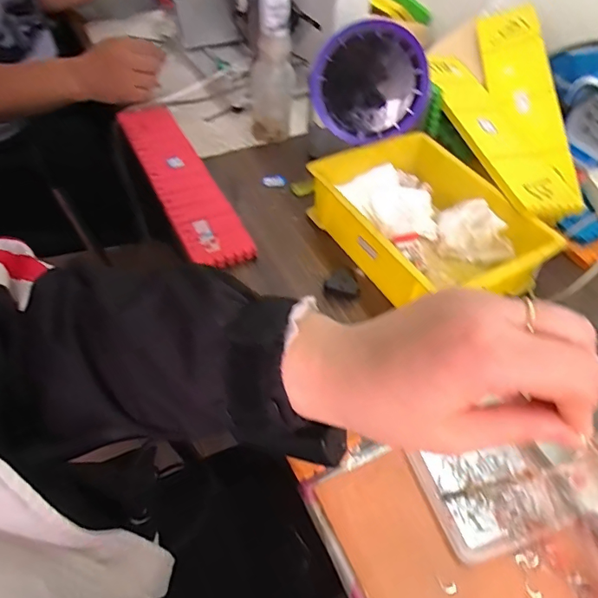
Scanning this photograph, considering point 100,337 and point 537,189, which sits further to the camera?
point 537,189

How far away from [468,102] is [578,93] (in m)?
0.143

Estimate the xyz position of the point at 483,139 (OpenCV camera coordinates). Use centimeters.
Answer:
(23.1, -19.9, 61.0)

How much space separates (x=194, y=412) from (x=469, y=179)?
0.450 m

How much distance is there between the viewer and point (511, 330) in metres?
0.198

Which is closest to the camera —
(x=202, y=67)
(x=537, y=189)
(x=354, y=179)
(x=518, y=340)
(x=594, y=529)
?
(x=518, y=340)

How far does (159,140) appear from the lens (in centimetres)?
67.5

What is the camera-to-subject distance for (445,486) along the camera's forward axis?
397 mm

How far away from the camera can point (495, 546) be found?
0.372m

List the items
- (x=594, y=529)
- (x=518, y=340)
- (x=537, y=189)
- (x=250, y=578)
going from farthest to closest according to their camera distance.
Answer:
1. (x=537, y=189)
2. (x=250, y=578)
3. (x=594, y=529)
4. (x=518, y=340)

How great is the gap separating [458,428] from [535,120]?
57.3cm

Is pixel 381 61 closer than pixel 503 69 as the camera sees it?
Yes

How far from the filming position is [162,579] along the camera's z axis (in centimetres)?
37.3

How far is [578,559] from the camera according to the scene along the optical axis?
0.368 m

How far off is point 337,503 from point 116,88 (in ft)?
2.143

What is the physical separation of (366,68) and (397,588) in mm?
575

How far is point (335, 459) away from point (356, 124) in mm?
502

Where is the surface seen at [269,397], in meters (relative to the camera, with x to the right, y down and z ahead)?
(-0.015, 0.049, 0.243)

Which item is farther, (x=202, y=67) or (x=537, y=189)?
(x=202, y=67)

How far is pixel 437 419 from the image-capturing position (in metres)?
0.219

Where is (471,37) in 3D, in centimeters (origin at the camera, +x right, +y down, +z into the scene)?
(27.5, -41.6, 77.5)

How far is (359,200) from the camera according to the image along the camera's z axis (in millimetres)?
596

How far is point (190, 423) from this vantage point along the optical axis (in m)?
0.272
